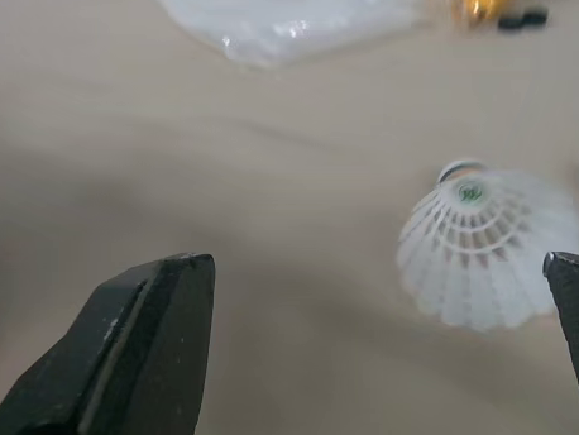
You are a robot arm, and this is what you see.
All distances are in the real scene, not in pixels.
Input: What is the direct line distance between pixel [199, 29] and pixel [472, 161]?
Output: About 0.323 metres
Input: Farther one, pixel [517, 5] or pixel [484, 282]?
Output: Pixel [517, 5]
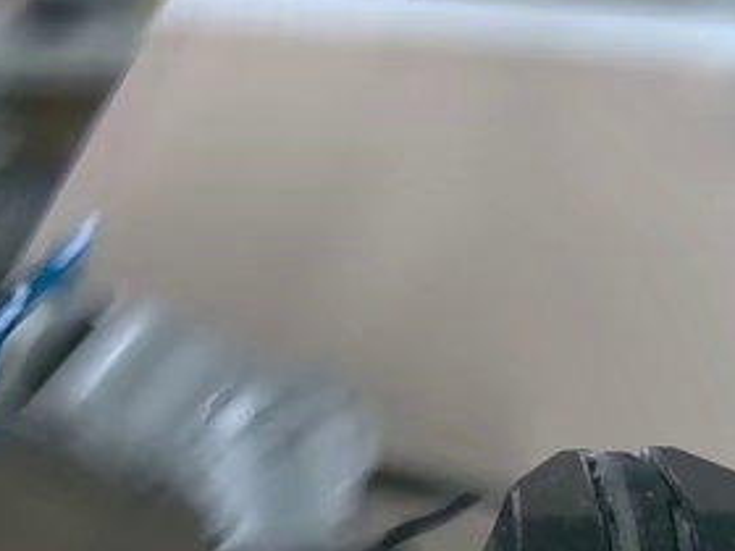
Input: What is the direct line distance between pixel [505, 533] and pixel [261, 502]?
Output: About 0.211 metres
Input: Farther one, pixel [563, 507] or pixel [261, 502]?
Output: Pixel [261, 502]
